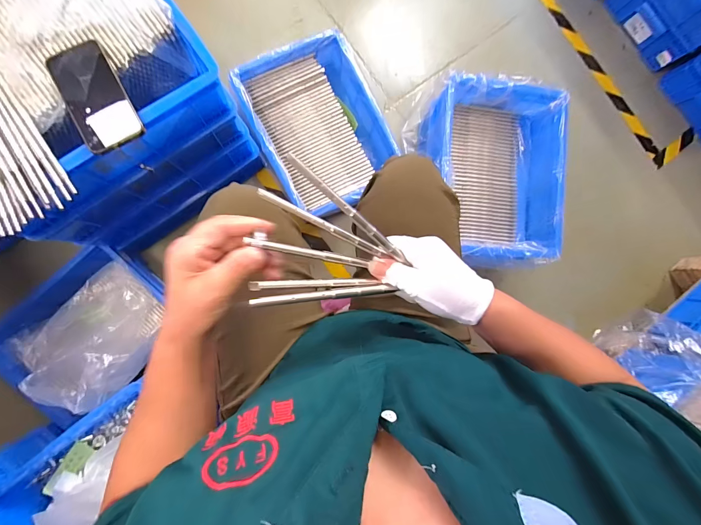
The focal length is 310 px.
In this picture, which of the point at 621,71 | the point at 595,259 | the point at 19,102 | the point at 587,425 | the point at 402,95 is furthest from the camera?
the point at 595,259

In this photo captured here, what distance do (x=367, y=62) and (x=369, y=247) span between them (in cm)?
83.7

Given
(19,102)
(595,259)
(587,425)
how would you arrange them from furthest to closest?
(595,259), (19,102), (587,425)

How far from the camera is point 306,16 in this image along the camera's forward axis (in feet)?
2.870

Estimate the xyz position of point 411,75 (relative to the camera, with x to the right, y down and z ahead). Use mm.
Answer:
(177, -538, 896)

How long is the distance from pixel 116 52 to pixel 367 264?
19.16 inches

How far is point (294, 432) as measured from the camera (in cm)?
21.4

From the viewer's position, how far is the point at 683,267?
0.953 meters

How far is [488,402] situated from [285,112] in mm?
812

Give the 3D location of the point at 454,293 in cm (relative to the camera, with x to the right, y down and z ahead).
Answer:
(9.7, 2.9, 29.1)

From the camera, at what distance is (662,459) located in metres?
0.180

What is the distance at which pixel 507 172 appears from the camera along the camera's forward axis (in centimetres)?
79.1

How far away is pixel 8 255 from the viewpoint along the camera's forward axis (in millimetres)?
738

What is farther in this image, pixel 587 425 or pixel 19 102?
pixel 19 102

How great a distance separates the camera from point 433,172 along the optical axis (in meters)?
0.415

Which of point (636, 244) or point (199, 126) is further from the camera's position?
point (636, 244)

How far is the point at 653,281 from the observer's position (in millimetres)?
1022

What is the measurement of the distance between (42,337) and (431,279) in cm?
80.8

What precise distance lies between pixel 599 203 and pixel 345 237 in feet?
4.135

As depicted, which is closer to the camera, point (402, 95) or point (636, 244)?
point (402, 95)

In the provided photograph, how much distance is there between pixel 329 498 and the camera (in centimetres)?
15.7

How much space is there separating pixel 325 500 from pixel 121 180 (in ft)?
1.938

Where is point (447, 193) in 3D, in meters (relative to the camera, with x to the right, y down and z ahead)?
(0.134, -0.095, 0.429)
